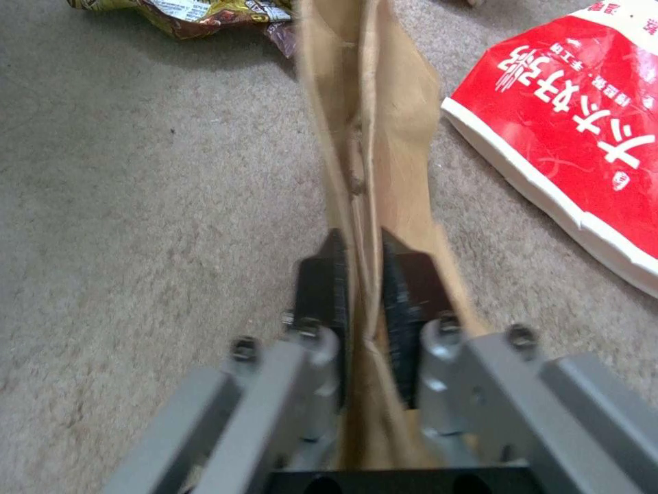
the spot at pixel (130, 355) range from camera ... 15.9 cm.
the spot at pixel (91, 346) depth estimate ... 15.8 cm.
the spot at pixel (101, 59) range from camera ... 24.0 cm.
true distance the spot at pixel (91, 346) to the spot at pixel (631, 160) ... 29.8 cm.
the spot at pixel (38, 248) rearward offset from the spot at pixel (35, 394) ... 2.8 cm.
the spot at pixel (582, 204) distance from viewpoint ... 19.3 cm.
